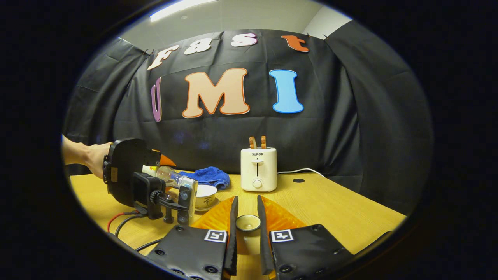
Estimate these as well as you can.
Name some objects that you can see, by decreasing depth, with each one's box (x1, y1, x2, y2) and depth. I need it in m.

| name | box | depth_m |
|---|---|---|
| orange letter | [182, 68, 250, 118] | 0.609 |
| blue letter | [269, 70, 304, 113] | 0.602 |
| black curtain | [113, 30, 361, 189] | 0.587 |
| blue towel | [179, 166, 230, 190] | 0.469 |
| white toaster | [240, 147, 277, 192] | 0.404 |
| white bowl | [195, 184, 217, 208] | 0.252 |

